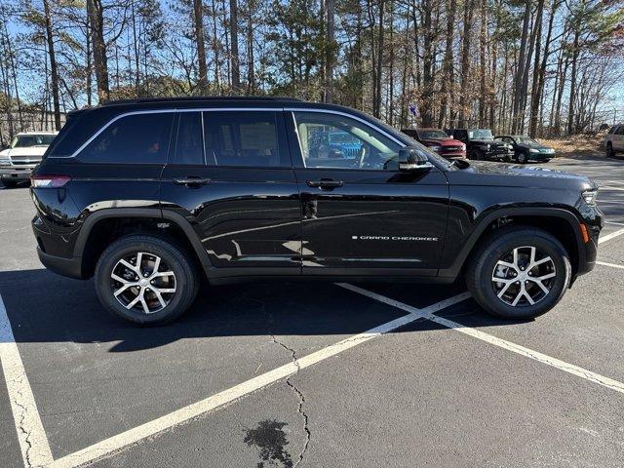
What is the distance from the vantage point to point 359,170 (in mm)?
3809

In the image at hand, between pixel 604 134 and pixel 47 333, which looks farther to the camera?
pixel 604 134

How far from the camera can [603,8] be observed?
3141 cm

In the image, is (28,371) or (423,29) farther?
(423,29)

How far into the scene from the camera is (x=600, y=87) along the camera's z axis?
43.6 metres

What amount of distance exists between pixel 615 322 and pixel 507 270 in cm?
109

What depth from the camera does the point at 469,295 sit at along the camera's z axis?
4750 mm

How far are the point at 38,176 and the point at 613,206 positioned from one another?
34.7 feet

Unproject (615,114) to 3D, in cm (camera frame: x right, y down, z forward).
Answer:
(2707, -1064, 4088)

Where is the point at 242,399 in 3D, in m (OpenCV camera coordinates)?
(-0.45, 1.08, 2.99)

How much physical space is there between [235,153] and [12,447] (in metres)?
2.51

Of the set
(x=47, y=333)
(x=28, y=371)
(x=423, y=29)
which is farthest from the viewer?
(x=423, y=29)

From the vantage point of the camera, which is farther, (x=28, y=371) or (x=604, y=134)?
(x=604, y=134)

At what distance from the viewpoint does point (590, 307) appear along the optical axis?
174 inches

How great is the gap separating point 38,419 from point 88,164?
80.5 inches

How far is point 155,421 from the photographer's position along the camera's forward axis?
2773 millimetres

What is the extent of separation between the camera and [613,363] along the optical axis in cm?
337

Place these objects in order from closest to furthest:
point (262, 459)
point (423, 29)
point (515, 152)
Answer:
point (262, 459), point (515, 152), point (423, 29)

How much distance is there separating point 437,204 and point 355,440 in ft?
6.67

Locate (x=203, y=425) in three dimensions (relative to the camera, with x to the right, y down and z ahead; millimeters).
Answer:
(-646, 1139, 2727)

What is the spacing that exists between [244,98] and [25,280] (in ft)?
11.5

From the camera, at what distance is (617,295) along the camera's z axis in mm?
4707

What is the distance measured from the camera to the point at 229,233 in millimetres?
3871
